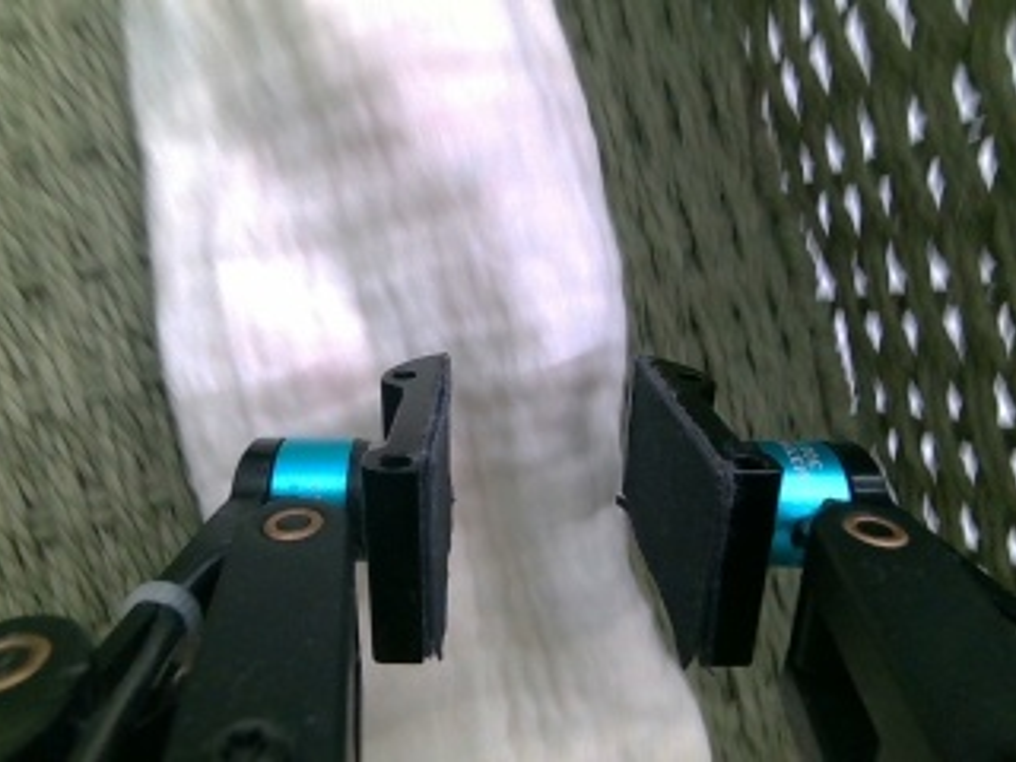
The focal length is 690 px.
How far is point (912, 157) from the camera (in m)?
0.116
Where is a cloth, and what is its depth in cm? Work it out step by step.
Pixel: (376, 214)
Endpoints: (180, 422), (624, 341)
Size in pixels = √((624 − 180)² + (422 − 341)²) = 451 px
Physical size ≈ 8.8 cm
Depth = focal length × physical size ÷ size in pixels = 690 × 8.8 ÷ 451 = 13.5 cm
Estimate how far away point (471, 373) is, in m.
0.136
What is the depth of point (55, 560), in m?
0.125
